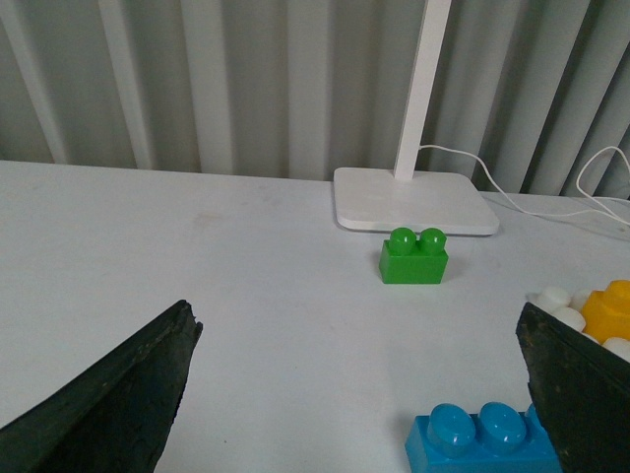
For the fingers to line up with the yellow block, the hand should shift 24.5 cm to the right.
From where the picture was taken, the yellow block is about 33.9 cm away.
